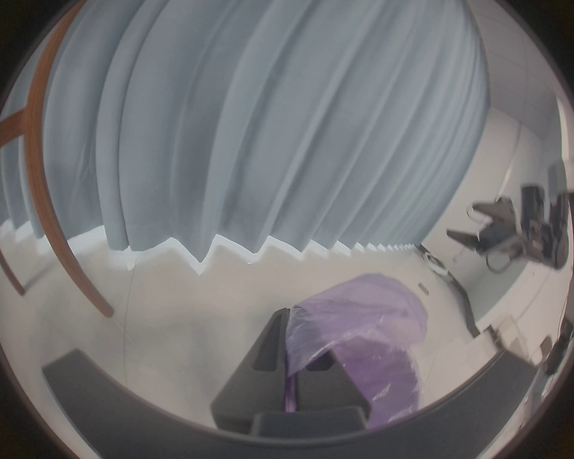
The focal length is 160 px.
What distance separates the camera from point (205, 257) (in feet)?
1.481

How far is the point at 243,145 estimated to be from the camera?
1.179 feet

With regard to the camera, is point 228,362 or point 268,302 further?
point 268,302

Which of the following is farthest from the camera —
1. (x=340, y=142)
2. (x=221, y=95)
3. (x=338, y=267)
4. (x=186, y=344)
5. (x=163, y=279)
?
(x=338, y=267)

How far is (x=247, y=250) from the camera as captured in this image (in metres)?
0.533

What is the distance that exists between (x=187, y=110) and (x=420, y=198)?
139.6 cm

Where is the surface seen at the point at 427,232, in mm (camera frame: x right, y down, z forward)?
(1908, 31, 1642)

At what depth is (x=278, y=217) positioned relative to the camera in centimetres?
58.0

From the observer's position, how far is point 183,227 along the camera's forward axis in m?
0.378

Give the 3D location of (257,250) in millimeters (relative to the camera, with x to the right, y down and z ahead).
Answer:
(-101, 70, 528)

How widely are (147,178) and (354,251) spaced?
100.4cm

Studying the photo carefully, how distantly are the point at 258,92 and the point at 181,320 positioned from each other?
556mm

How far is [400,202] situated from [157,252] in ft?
3.896

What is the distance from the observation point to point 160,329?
23.8 cm

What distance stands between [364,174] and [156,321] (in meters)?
0.783

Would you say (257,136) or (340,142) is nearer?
(257,136)

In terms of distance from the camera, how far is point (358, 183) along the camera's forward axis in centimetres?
56.6

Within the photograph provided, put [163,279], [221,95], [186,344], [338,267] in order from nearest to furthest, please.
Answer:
1. [221,95]
2. [186,344]
3. [163,279]
4. [338,267]

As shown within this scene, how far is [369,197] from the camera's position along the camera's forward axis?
686 mm

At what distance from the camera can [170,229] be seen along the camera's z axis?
0.393 metres

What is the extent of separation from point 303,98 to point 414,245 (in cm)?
223.6

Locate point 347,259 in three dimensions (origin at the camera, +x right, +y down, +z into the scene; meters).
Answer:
(0.329, 0.159, 0.794)

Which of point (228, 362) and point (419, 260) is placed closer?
point (228, 362)
